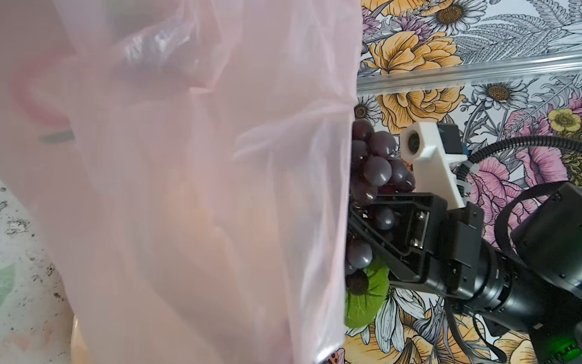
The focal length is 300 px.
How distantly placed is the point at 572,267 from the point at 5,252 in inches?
15.67

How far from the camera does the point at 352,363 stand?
0.786 meters

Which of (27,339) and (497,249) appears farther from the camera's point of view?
(497,249)

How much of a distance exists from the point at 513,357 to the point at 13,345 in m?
0.843

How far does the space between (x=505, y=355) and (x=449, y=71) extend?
2.168ft

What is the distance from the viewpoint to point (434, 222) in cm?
22.9

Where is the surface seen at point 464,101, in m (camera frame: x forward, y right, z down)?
(0.796, 0.479, -0.208)

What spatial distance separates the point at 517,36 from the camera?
667 millimetres

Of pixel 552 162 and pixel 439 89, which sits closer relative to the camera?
pixel 552 162

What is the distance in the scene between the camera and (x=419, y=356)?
726 millimetres

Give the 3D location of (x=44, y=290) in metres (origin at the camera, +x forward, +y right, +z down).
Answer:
(0.224, -0.178, 0.073)

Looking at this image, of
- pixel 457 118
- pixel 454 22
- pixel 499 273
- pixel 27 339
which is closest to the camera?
pixel 27 339

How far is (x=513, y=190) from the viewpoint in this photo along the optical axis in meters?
0.712

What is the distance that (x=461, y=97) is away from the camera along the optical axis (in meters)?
0.802

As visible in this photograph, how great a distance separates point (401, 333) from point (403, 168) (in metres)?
0.642

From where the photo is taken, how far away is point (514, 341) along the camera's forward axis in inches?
25.84

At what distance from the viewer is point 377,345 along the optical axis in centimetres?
76.9

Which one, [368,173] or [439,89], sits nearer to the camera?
[368,173]

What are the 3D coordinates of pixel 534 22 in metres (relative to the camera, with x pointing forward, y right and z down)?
(0.625, 0.537, -0.328)

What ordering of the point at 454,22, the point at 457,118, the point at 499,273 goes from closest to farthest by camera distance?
the point at 499,273 < the point at 454,22 < the point at 457,118

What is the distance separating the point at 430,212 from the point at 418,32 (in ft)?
2.024

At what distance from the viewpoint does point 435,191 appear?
0.856 feet

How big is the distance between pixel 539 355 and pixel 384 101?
0.748 m
